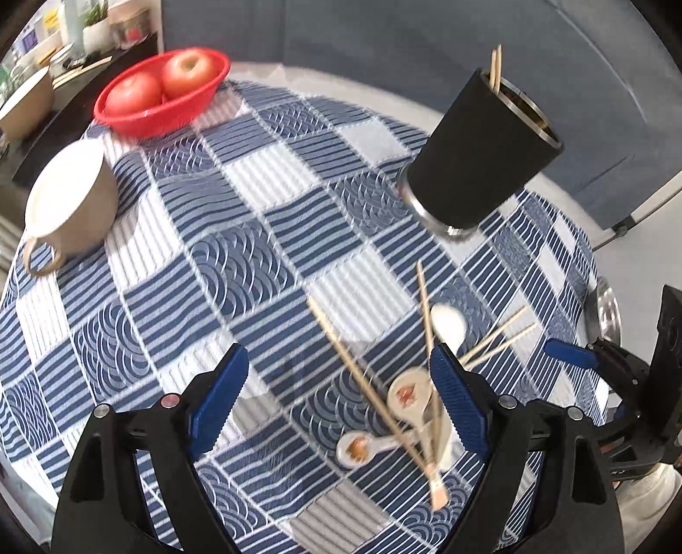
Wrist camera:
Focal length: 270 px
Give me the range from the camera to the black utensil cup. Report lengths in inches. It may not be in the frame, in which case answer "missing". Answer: 7.2 inches
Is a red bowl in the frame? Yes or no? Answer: Yes
